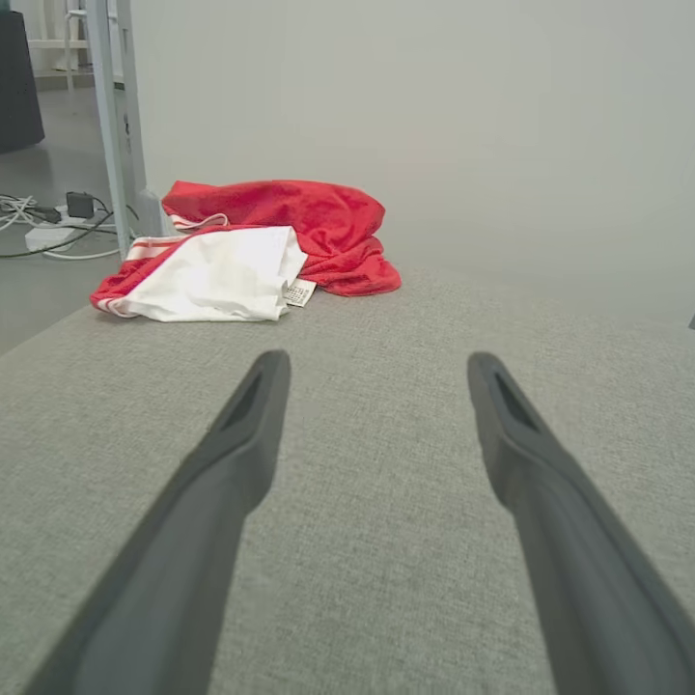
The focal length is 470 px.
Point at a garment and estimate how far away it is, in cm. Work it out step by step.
Location: (205, 276)
Edges: (104, 280), (297, 272)
Size in pixels = √((297 - 104)² + (280 - 272)²) = 193 px
True size ≈ 14.5 cm
Depth = focal length · true size / size in pixels = 470 · 14.5 / 193 = 35.3 cm
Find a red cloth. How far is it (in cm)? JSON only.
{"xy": [333, 215], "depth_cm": 45.0}
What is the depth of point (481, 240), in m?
0.761
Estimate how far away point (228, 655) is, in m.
0.168
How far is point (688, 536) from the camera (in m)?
0.226
